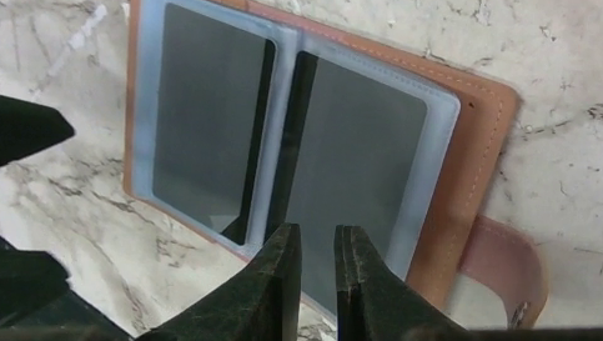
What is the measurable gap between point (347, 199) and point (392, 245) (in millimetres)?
22

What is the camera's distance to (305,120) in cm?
18.7

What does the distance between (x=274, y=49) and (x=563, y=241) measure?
0.111 metres

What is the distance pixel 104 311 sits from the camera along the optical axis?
0.319 meters

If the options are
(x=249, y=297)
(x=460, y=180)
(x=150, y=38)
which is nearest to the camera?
(x=249, y=297)

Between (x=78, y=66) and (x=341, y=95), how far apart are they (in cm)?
15.6

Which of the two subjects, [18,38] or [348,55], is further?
[18,38]

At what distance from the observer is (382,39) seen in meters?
0.171

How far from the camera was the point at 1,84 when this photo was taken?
318 mm

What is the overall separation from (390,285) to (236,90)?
0.122 m

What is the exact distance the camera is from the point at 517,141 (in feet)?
0.503

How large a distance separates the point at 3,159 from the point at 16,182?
0.161m

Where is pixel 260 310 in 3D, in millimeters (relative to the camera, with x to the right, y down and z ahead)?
(-6, 22, 87)

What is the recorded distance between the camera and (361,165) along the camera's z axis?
0.179 meters

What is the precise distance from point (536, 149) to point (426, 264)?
0.174ft

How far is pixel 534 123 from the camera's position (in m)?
0.149

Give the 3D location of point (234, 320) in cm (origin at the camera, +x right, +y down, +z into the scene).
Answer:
(-1.0, 2.3, 8.3)

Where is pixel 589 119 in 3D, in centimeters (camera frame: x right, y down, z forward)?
(7.8, -1.4, 14.0)

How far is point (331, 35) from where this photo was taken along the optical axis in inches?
7.13

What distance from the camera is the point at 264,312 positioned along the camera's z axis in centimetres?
8.6

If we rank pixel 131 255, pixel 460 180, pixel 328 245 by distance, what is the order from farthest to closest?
pixel 131 255
pixel 328 245
pixel 460 180

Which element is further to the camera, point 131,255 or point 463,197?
point 131,255
